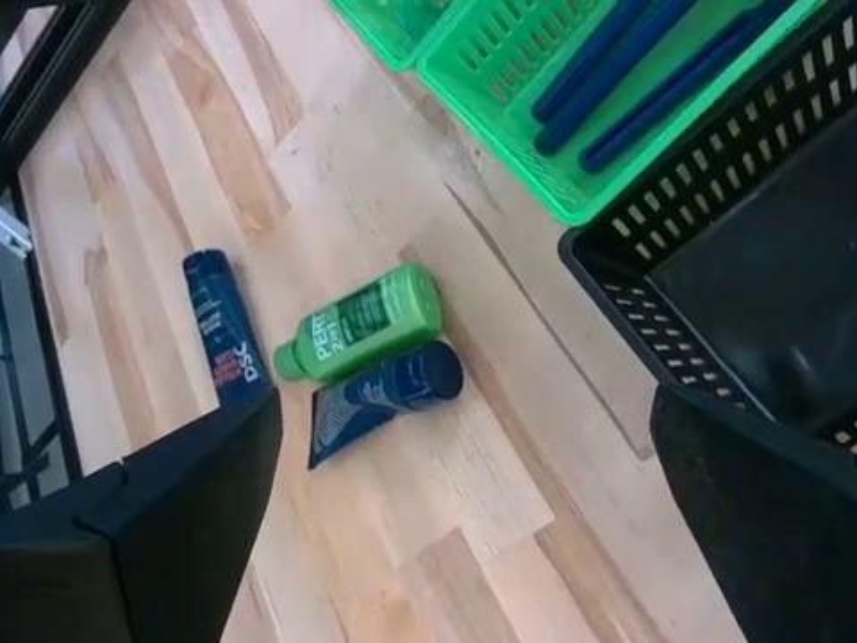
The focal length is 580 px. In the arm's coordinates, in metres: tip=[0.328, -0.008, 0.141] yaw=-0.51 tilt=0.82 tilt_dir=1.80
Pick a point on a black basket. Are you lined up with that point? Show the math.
Black basket: pixel (788, 261)
Where the gripper would land if lowered vertically: (672, 430)
Error right in the picture ≈ 0.046 m
Error up in the picture ≈ 0.060 m
Picture right, in the arm's axes = (cos(yaw), sin(yaw)) = (cos(-0.51), sin(-0.51)) = (0.873, -0.488)
Picture up, in the arm's axes = (-sin(yaw), cos(yaw)) = (0.488, 0.873)
Move = error right * picture right + error up * picture up = 0.046 * (0.873, -0.488) + 0.060 * (0.488, 0.873) = (0.069, 0.030) m
Goal = tip + move = (0.328, -0.008) + (0.069, 0.030) = (0.397, 0.022) m
Distance to move = sqrt(0.069^2 + 0.030^2) = 0.075 m
Lined up (within 0.02 m)? 0.075 >= 0.02, so no
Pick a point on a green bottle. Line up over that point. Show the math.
Green bottle: pixel (375, 324)
Where the gripper would land if lowered vertically: (672, 430)
Error right in the picture ≈ -0.125 m
Error up in the picture ≈ 0.052 m
Picture right, in the arm's axes = (cos(yaw), sin(yaw)) = (cos(-0.51), sin(-0.51)) = (0.873, -0.488)
Picture up, in the arm's axes = (-sin(yaw), cos(yaw)) = (0.488, 0.873)
Move = error right * picture right + error up * picture up = -0.125 * (0.873, -0.488) + 0.052 * (0.488, 0.873) = (-0.084, 0.106) m
Goal = tip + move = (0.328, -0.008) + (-0.084, 0.106) = (0.244, 0.098) m
Distance to move = sqrt((-0.084)^2 + 0.106^2) = 0.135 m
Lined up already (within 0.02 m)? 0.135 >= 0.02, so no
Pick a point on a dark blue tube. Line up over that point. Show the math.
Dark blue tube: pixel (236, 359)
Where the gripper would land if lowered vertically: (672, 430)
Error right in the picture ≈ -0.243 m
Error up in the picture ≈ 0.045 m
Picture right, in the arm's axes = (cos(yaw), sin(yaw)) = (cos(-0.51), sin(-0.51)) = (0.873, -0.488)
Picture up, in the arm's axes = (-sin(yaw), cos(yaw)) = (0.488, 0.873)
Move = error right * picture right + error up * picture up = -0.243 * (0.873, -0.488) + 0.045 * (0.488, 0.873) = (-0.190, 0.158) m
Goal = tip + move = (0.328, -0.008) + (-0.190, 0.158) = (0.138, 0.150) m
Distance to move = sqrt((-0.190)^2 + 0.158^2) = 0.247 m
Lined up already (within 0.02 m)? 0.247 >= 0.02, so no
